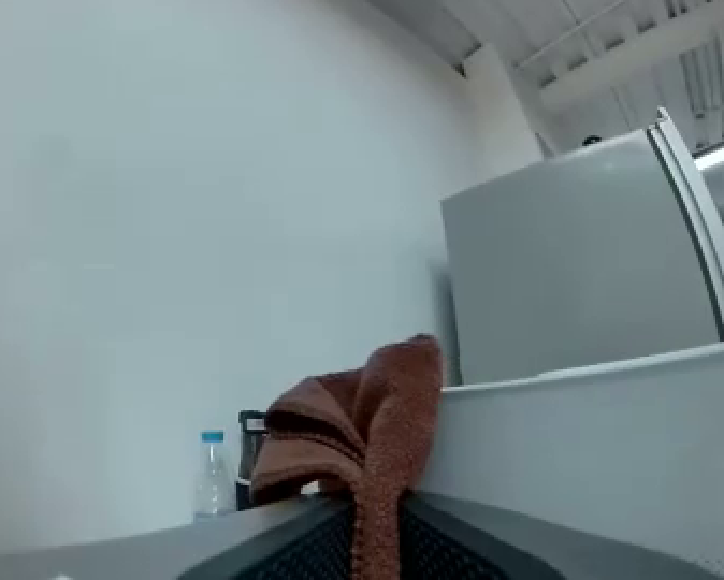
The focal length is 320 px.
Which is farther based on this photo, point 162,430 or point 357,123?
point 357,123

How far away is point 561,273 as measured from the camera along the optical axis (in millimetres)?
566

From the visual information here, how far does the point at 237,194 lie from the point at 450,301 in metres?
0.614

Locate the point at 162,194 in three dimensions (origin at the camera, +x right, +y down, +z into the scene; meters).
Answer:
(-0.344, -0.171, 0.517)

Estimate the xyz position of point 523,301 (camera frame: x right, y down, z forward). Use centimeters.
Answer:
(32.2, 1.9, 60.5)

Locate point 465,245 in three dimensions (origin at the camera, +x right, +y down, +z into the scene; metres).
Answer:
(0.236, -0.105, 0.727)

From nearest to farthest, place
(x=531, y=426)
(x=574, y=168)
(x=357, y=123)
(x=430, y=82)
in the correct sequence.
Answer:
(x=531, y=426) → (x=574, y=168) → (x=357, y=123) → (x=430, y=82)

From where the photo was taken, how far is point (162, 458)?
387 millimetres

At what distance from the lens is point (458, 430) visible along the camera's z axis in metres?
0.109

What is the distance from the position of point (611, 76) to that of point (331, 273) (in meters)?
2.268

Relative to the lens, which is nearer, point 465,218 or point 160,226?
point 160,226

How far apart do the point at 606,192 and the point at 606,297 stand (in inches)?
8.57

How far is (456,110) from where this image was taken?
56.23 inches

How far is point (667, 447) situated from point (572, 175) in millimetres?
709

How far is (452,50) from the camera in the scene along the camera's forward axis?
5.584 ft

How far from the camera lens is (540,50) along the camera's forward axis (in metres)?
1.617

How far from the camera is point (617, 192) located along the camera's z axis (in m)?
0.525

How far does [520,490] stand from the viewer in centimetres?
8.5

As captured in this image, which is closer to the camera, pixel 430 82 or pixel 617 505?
pixel 617 505

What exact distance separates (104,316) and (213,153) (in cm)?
36.9

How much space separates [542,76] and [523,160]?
43.07 inches

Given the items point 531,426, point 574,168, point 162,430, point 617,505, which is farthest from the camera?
point 574,168

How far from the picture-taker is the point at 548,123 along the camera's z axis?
172.5cm
